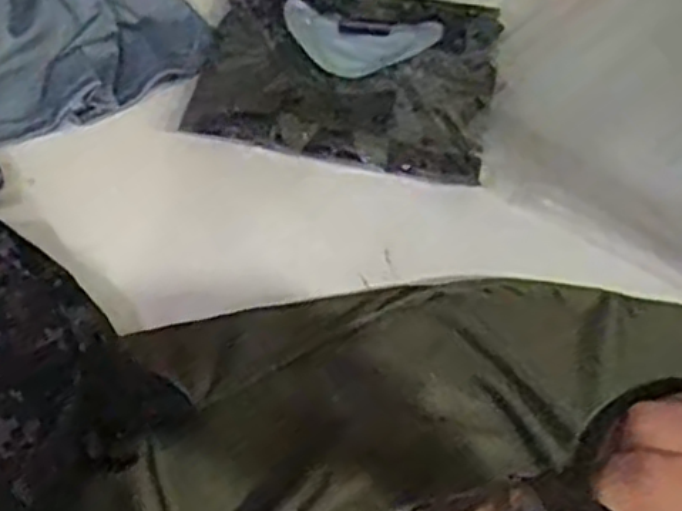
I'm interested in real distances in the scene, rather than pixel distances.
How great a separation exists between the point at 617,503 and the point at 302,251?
1.252 ft

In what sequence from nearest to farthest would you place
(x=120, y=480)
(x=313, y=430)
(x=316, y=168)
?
(x=120, y=480), (x=313, y=430), (x=316, y=168)

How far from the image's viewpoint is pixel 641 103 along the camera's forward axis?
729 mm

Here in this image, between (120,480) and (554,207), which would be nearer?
(120,480)

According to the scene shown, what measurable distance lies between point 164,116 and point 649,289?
362 mm

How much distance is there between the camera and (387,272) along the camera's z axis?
0.63 m

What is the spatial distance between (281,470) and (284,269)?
0.477ft

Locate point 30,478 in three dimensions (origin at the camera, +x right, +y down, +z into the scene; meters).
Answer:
(-0.169, 0.123, 0.474)

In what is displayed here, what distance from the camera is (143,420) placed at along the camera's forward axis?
1.668ft

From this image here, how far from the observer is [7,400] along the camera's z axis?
0.50 metres

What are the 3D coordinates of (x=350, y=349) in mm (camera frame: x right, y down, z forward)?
(5, 58, 565)

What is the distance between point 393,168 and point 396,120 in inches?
1.55

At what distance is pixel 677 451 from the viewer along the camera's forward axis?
271 millimetres

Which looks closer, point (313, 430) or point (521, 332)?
point (313, 430)

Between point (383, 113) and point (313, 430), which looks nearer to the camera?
point (313, 430)

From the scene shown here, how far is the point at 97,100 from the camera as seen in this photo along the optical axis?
2.239 ft

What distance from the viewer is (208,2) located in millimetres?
769

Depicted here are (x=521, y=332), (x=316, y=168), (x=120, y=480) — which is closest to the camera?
(x=120, y=480)

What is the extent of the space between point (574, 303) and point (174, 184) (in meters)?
0.28

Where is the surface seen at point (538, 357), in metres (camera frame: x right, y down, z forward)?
(0.121, 0.065, 0.591)

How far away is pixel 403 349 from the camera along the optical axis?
58.5 centimetres

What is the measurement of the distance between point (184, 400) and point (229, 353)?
0.05m

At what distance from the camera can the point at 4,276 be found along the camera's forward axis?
547mm
